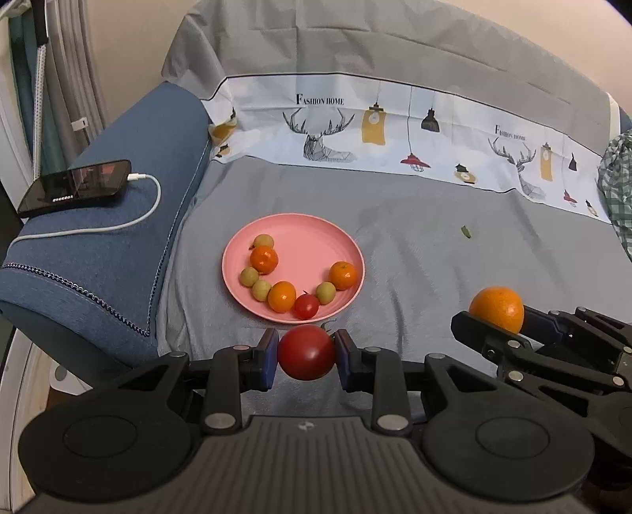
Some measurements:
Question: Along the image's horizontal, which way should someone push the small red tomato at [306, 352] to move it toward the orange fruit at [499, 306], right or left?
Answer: Right

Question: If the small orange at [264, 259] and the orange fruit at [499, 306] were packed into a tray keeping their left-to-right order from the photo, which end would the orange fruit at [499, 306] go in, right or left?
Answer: Right

